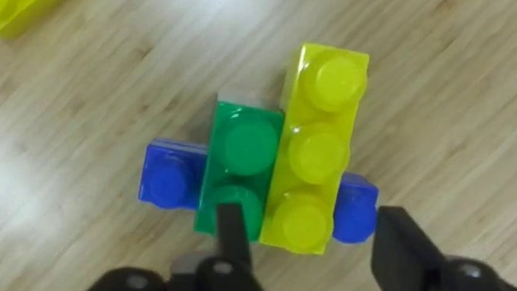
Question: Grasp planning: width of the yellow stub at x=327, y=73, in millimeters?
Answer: 30 millimeters

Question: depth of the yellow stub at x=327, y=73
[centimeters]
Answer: 23.9 centimeters

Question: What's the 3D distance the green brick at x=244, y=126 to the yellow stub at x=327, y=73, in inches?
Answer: 1.6 inches

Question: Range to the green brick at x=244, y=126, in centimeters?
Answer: 24.2 centimeters

